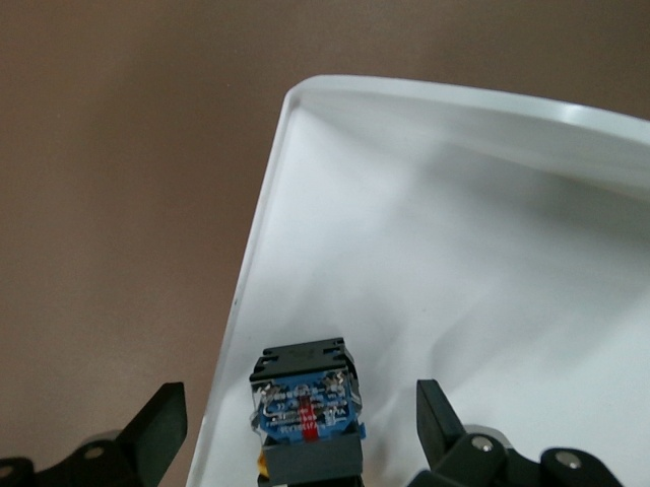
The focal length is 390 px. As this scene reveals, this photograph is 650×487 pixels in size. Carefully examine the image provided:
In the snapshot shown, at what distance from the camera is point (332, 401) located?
0.138 m

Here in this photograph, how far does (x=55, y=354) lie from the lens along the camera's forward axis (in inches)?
14.86

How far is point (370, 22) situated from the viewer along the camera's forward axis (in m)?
0.334

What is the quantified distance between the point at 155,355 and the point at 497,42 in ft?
1.388

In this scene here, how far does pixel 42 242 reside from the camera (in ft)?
1.186

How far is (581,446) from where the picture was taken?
0.169m

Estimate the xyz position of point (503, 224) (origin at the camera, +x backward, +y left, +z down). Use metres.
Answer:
(-0.158, -0.071, -0.008)

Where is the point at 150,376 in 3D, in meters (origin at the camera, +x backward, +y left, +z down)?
(-0.381, 0.172, 0.129)

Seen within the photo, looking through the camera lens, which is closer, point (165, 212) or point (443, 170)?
point (443, 170)

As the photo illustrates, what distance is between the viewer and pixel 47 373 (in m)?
0.380

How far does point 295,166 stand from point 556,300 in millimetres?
120

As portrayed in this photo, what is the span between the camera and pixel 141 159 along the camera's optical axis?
0.351m

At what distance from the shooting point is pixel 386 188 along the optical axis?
15.7 cm

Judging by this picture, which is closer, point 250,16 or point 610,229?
point 610,229

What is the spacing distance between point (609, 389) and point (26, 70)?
469 millimetres

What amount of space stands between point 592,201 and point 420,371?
0.097m

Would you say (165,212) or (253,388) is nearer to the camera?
(253,388)

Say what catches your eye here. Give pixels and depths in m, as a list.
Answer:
- button (305, 406): 0.138 m
